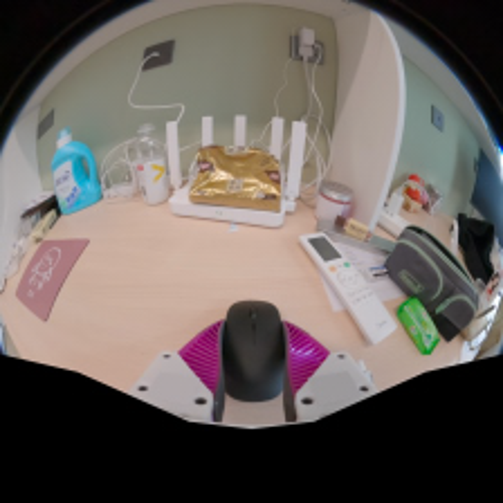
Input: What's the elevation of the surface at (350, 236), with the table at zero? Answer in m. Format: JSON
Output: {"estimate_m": 0.018}
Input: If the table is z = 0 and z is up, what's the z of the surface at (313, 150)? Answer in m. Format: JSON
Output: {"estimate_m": 0.103}
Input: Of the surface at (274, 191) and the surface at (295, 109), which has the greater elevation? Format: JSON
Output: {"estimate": "surface at (295, 109)"}
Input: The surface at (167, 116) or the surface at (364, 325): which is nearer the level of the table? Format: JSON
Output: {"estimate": "surface at (364, 325)"}
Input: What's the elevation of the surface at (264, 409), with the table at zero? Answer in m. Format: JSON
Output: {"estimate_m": 0.000}
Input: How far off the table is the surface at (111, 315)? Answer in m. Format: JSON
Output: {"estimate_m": 0.000}
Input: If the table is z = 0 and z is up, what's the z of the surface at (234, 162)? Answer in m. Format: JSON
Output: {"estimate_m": 0.106}
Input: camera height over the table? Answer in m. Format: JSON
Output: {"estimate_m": 0.196}
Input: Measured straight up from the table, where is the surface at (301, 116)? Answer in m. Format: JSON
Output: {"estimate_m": 0.191}
